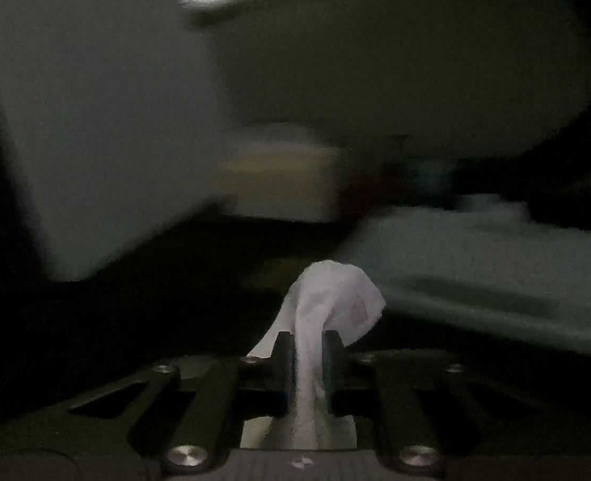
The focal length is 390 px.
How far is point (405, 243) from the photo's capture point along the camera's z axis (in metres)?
0.360

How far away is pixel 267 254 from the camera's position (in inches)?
17.02

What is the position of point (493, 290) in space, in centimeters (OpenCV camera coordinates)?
(15.5, 3.9, 28.1)

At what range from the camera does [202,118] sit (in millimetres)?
728

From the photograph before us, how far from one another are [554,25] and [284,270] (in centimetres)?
43.8

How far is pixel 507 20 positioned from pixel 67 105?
2.250 feet

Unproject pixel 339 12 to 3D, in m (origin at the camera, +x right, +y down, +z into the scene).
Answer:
(0.063, -0.329, 0.503)

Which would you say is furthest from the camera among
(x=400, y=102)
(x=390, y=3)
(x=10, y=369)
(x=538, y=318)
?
(x=400, y=102)

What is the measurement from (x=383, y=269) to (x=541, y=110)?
0.311m

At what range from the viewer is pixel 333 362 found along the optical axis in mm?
95

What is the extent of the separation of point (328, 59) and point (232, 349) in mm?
446

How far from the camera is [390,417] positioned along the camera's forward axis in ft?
0.213

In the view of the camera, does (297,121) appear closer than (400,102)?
No

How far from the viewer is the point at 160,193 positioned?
0.704 m

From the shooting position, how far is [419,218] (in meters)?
0.386

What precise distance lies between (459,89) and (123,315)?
48.9cm

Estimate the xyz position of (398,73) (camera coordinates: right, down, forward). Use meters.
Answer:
(0.142, -0.232, 0.504)

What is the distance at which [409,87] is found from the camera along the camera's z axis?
50.4cm

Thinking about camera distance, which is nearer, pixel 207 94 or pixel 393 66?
pixel 393 66

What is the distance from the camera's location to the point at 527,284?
0.900ft

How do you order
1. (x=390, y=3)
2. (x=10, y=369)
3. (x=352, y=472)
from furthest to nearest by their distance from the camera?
(x=390, y=3) → (x=10, y=369) → (x=352, y=472)

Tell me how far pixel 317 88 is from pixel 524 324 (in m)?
0.467

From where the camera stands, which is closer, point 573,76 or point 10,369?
point 10,369
